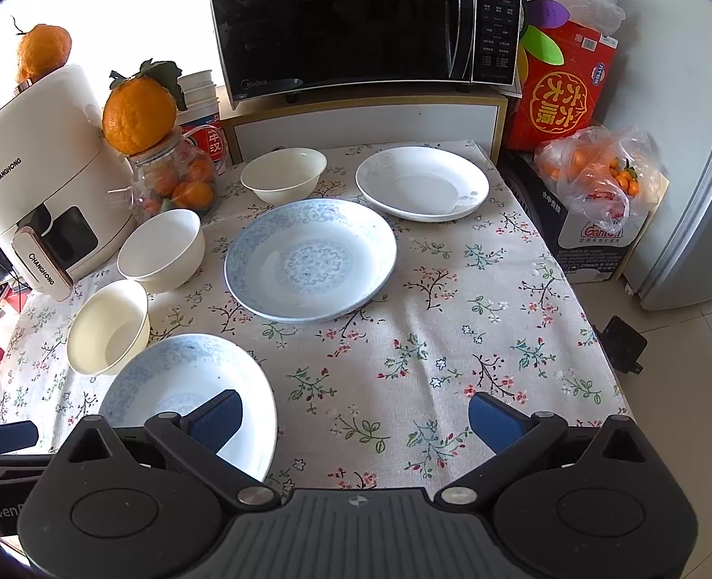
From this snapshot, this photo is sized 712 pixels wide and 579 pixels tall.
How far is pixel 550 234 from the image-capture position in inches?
25.63

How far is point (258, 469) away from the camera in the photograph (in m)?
0.222

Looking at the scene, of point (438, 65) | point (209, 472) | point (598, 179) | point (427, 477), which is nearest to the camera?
point (209, 472)

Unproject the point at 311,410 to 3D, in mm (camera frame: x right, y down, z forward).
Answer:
(-36, 97, 267)

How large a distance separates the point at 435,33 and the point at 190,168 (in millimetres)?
407

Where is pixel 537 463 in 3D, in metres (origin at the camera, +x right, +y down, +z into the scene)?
(0.042, 0.039, 0.064)

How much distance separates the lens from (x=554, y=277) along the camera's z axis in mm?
340

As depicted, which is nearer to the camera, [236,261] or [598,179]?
[236,261]

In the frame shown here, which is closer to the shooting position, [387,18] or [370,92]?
[387,18]

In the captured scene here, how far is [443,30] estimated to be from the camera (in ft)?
1.340

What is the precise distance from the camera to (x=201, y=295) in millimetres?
355

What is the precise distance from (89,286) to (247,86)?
1.206 ft

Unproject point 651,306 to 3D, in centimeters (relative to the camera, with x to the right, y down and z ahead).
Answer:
(72.5, 2.8, 62.4)

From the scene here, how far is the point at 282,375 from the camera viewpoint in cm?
29.0

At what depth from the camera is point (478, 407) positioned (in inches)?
4.64

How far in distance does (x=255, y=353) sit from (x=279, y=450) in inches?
3.80

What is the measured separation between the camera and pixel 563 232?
0.616 m

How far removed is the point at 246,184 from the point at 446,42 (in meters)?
0.370

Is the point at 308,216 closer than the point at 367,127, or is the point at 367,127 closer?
the point at 308,216

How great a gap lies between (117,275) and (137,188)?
0.120 metres

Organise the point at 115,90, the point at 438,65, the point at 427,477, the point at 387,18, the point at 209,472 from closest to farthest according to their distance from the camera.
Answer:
the point at 209,472 < the point at 427,477 < the point at 115,90 < the point at 387,18 < the point at 438,65

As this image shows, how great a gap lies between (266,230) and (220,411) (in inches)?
12.43

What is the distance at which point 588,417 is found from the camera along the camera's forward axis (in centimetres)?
23.7
